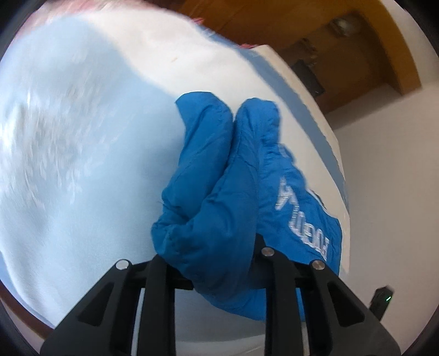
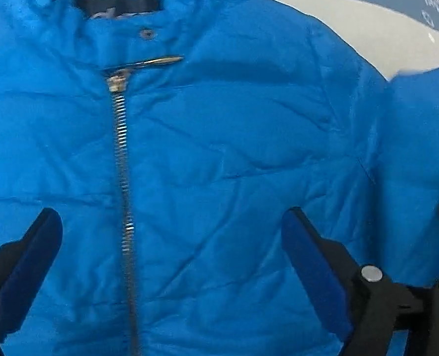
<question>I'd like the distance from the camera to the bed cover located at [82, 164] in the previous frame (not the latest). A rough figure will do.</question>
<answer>124 millimetres</answer>
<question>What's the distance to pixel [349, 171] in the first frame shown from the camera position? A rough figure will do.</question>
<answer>1314 millimetres</answer>
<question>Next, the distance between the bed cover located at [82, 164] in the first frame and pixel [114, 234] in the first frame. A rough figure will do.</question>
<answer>77 millimetres</answer>
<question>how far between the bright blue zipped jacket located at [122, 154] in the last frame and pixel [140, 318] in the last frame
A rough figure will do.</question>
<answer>90 millimetres</answer>
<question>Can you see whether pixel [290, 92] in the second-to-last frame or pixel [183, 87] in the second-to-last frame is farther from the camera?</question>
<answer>pixel [290, 92] in the second-to-last frame</answer>
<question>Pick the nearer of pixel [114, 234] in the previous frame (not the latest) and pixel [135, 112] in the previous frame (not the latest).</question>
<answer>pixel [114, 234] in the previous frame (not the latest)</answer>
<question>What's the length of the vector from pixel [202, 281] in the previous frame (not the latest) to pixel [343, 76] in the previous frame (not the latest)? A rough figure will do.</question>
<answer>2841 millimetres</answer>
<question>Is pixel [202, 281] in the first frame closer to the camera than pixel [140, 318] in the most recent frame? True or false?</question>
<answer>true</answer>
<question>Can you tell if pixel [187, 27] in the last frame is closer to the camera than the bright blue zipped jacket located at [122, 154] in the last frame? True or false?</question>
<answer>false</answer>
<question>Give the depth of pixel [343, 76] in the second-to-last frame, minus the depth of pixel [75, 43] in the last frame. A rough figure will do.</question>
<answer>1454 millimetres</answer>
